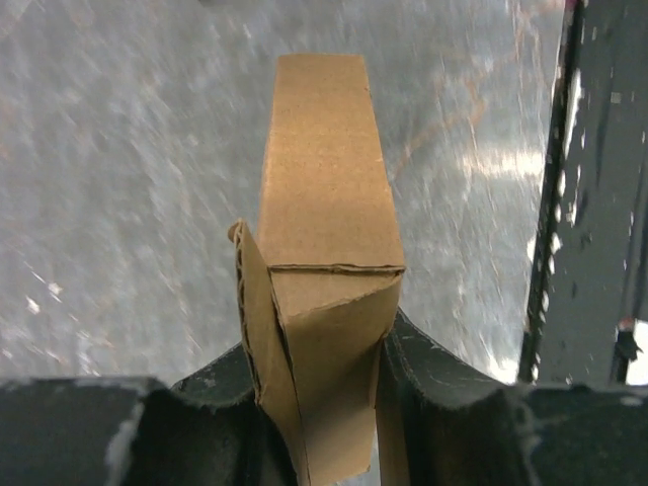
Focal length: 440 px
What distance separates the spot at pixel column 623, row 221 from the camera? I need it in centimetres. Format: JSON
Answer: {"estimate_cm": 22.9}
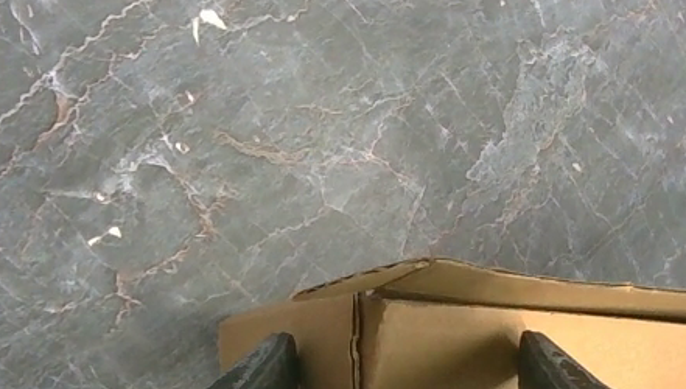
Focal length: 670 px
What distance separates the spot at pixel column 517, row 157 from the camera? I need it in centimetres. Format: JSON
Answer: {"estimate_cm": 26.5}
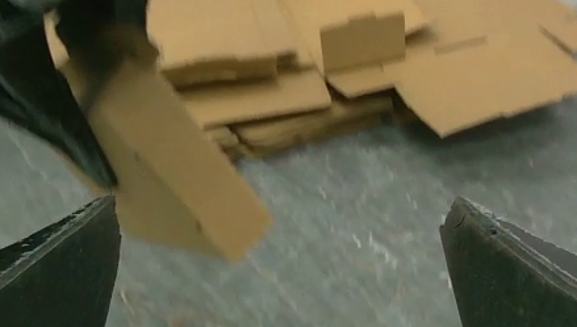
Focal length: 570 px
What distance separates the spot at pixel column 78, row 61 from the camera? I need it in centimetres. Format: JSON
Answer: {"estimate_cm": 22.0}
